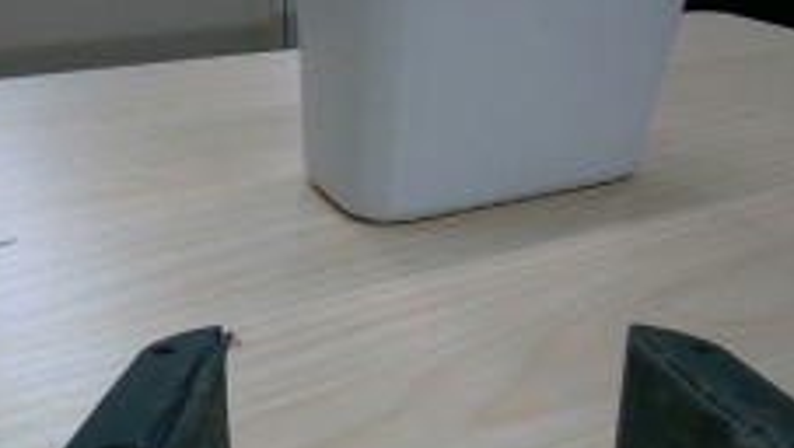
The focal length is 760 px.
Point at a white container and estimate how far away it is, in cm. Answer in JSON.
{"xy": [487, 12], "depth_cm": 24.5}
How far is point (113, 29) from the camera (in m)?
1.492
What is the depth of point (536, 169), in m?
0.293
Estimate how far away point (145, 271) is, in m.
0.245
